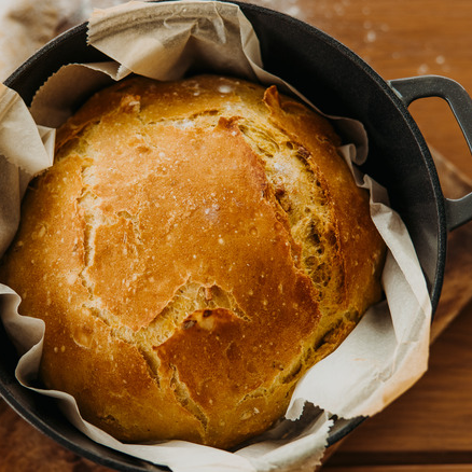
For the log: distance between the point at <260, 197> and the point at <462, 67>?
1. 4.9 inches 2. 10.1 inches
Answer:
2
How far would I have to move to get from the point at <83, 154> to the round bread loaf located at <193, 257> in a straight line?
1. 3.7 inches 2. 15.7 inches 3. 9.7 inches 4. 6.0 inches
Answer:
1
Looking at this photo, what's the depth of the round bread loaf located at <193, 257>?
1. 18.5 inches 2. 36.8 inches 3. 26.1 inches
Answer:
1
